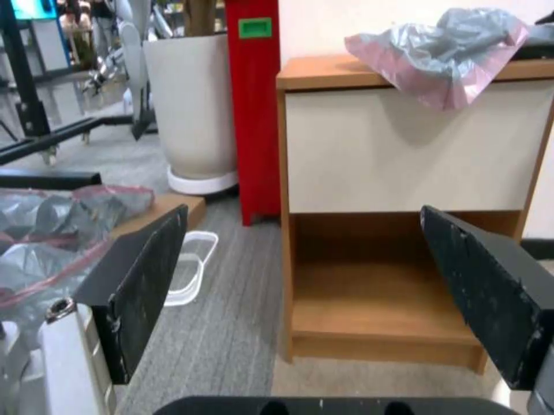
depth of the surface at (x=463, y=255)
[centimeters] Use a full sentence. In this image, the depth of the surface at (x=463, y=255) is roughly 9.8 cm.
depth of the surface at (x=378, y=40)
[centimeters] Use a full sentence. In this image, the depth of the surface at (x=378, y=40) is roughly 39.3 cm.
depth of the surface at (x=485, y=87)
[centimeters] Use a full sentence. In this image, the depth of the surface at (x=485, y=87) is roughly 34.8 cm.
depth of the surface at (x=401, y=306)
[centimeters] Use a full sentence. In this image, the depth of the surface at (x=401, y=306) is roughly 60.5 cm.
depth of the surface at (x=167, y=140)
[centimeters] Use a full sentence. In this image, the depth of the surface at (x=167, y=140) is roughly 108.6 cm.
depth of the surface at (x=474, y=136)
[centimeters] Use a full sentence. In this image, the depth of the surface at (x=474, y=136) is roughly 39.9 cm.
